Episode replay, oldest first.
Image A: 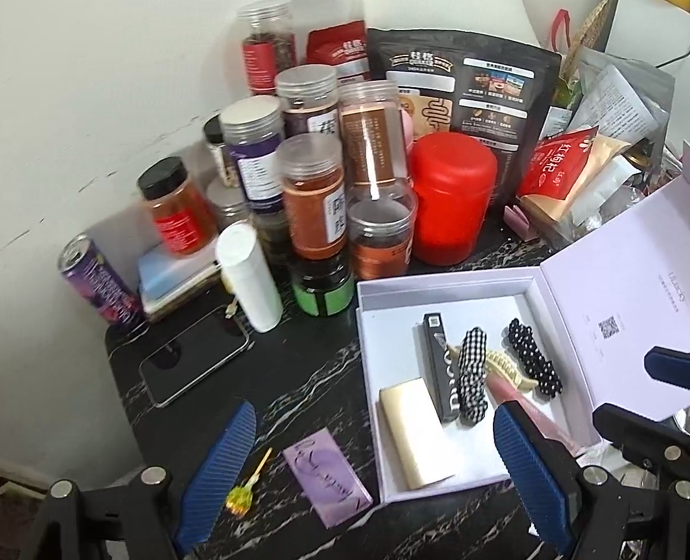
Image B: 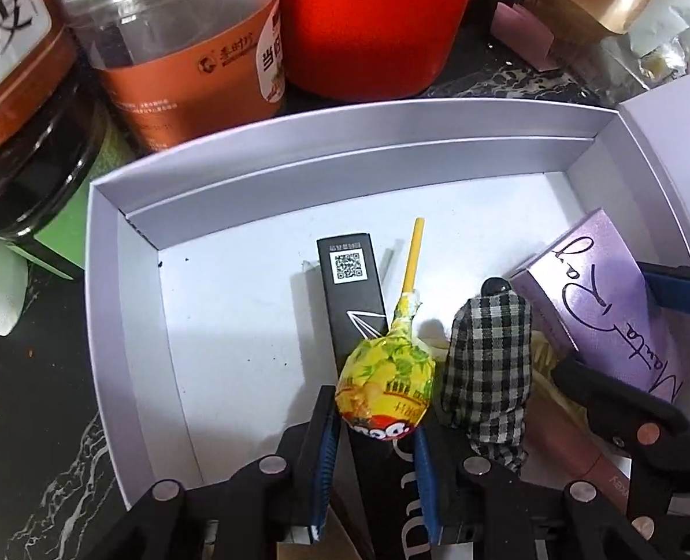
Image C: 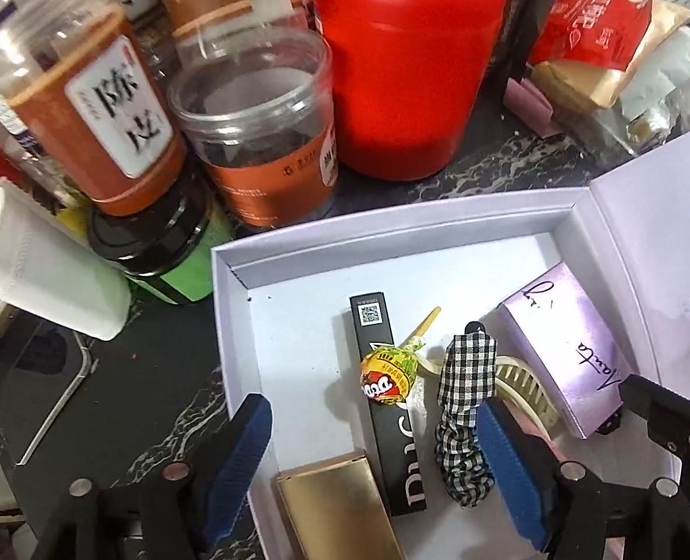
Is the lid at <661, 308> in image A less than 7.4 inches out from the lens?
no
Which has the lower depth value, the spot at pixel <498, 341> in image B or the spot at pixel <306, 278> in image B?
spot at pixel <498, 341> in image B
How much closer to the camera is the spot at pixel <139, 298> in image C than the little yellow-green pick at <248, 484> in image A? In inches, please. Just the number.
2.9
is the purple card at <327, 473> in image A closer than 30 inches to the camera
yes
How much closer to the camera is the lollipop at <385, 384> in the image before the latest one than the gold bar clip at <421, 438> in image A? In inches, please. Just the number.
8.1
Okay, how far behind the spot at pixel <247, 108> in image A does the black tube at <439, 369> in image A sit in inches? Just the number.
1.9
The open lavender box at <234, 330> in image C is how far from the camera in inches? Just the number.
6.7
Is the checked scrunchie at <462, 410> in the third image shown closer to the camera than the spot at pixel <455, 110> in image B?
no
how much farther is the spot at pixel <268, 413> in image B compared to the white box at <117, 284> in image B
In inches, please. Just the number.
1.0
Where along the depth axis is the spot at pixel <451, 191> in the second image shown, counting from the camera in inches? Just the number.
6.2
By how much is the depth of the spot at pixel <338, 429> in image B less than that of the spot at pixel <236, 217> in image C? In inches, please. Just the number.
4.6
